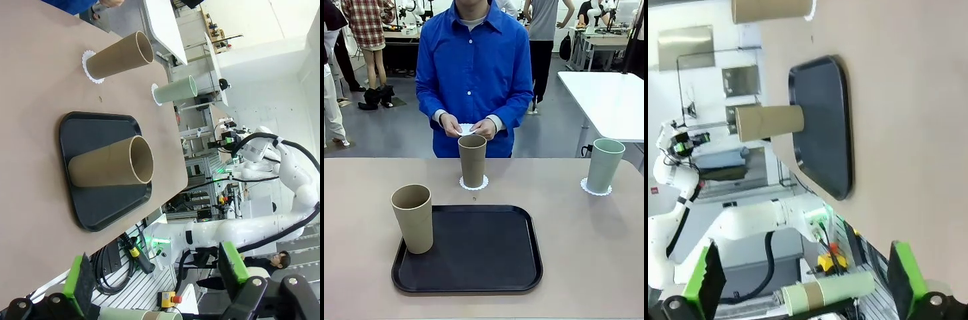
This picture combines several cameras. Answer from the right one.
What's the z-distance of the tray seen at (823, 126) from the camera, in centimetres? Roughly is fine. Maybe 63 cm.
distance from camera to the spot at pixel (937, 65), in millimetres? 294 mm or so.
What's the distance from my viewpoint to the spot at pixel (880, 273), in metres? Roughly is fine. Approximately 0.80 m.
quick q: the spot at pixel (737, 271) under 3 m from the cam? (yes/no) No.
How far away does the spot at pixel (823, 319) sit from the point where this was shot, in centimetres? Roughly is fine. I'd estimate 115 cm.
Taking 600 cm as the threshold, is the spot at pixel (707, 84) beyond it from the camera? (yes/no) No.
